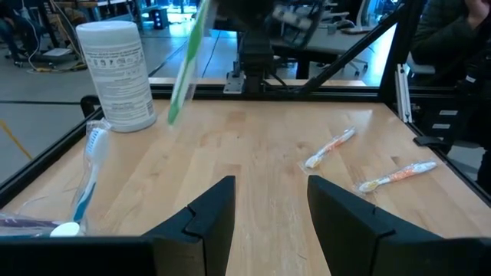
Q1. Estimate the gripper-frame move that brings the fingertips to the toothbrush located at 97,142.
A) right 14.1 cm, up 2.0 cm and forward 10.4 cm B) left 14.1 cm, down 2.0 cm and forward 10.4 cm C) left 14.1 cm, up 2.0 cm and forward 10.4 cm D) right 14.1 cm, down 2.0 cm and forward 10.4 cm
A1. B) left 14.1 cm, down 2.0 cm and forward 10.4 cm

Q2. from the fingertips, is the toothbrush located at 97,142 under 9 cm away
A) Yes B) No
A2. B) No

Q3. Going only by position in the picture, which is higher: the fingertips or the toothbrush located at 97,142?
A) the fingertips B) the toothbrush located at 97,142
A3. B) the toothbrush located at 97,142

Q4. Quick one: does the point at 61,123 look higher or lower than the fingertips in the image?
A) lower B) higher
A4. B) higher

